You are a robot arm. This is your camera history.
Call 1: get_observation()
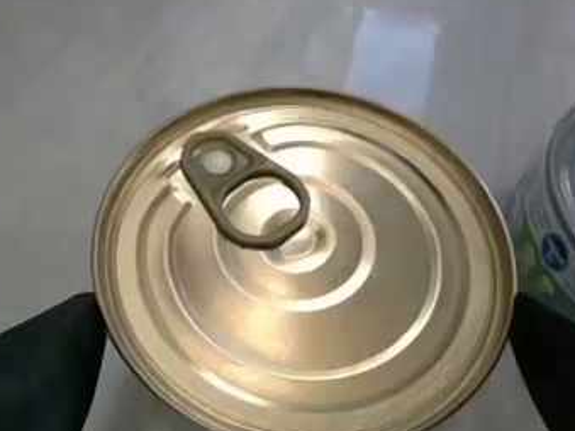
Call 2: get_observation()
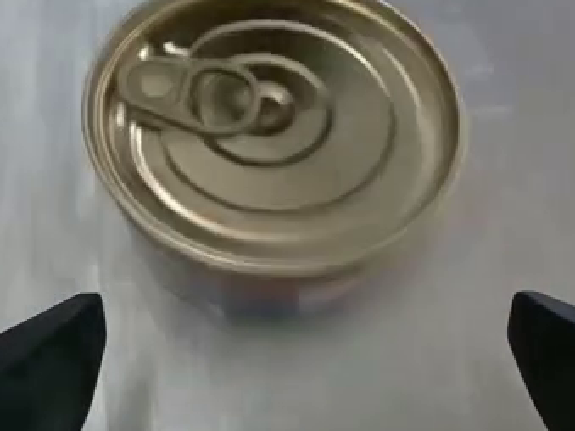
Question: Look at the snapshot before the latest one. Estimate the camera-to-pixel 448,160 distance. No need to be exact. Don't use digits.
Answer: Eleven centimetres

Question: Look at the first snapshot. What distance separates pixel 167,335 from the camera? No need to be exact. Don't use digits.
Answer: Nine centimetres

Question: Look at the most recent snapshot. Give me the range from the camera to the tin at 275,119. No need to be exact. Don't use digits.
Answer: Thirteen centimetres

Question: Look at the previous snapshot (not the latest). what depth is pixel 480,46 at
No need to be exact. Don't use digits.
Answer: Twenty-three centimetres

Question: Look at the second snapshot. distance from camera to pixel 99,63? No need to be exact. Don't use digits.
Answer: Thirteen centimetres

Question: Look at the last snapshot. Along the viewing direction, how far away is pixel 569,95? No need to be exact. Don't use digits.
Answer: Twenty centimetres

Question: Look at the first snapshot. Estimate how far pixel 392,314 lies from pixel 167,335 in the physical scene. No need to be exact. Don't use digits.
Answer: Four centimetres

